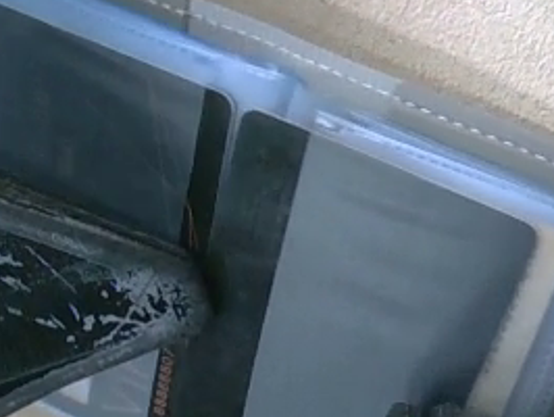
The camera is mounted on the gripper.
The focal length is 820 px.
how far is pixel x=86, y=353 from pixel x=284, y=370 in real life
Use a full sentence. In the real scene, pixel x=284, y=370 and pixel x=86, y=353 are separated by 0.039 m, point to point.
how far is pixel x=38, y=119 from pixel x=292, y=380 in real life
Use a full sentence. In the real scene, pixel x=292, y=380 and pixel x=38, y=119 are separated by 0.077 m, point to point.
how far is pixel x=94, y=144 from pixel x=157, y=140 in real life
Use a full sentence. In the real scene, pixel x=157, y=140 and pixel x=94, y=144 are separated by 0.016 m, point to point.
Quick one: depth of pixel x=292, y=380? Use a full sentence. By my estimate, pixel x=292, y=380 is 0.166 m from the camera.
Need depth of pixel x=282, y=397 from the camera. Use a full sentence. The distance from the camera to pixel x=282, y=397 is 0.168 m.
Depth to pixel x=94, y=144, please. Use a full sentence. Seen from the camera, pixel x=94, y=144 lies at a depth of 0.181 m.
